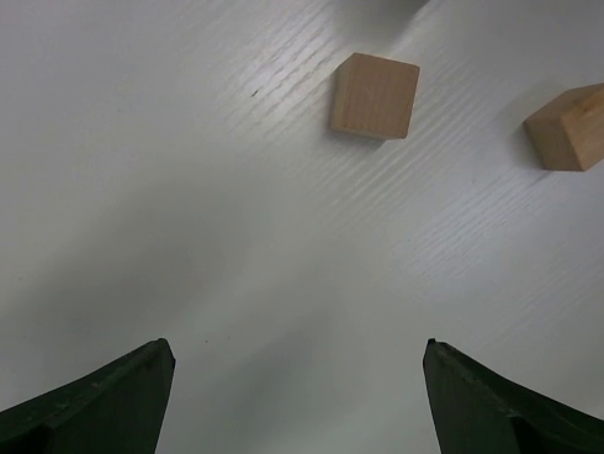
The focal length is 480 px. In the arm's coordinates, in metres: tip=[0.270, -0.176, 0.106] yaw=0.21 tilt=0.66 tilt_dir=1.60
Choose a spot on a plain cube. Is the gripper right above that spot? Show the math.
Plain cube: pixel (579, 127)
Spot straight below the gripper: (275, 285)
Gap right in the image ≈ 0.140 m
Gap up in the image ≈ 0.076 m
Image right, in the arm's axes = (cos(yaw), sin(yaw)) = (cos(0.21), sin(0.21)) = (0.978, 0.208)
Image up, in the arm's axes = (-sin(yaw), cos(yaw)) = (-0.208, 0.978)
Move = gap right × image right + gap up × image up = 0.140 × (0.978, 0.208) + 0.076 × (-0.208, 0.978) = (0.121, 0.103) m
New position = tip + move = (0.270, -0.176) + (0.121, 0.103) = (0.391, -0.073) m
Distance to move = √(0.121² + 0.103²) = 0.159 m
Lined up (within 0.02 m)? 0.159 ≥ 0.02, so no
